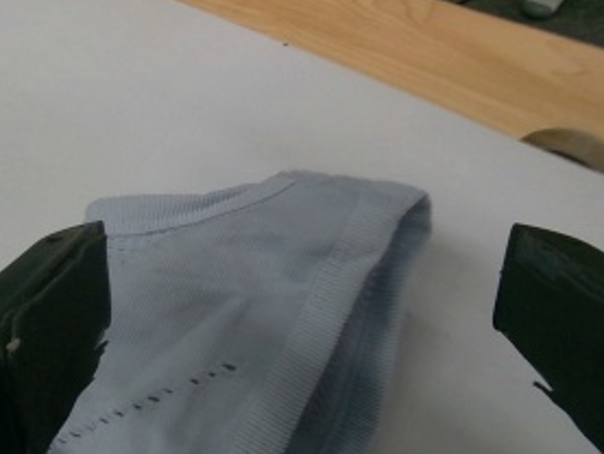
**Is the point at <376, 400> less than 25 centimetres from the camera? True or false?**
True

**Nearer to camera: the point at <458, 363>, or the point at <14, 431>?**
The point at <14, 431>

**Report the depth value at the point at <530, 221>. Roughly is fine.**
20 centimetres

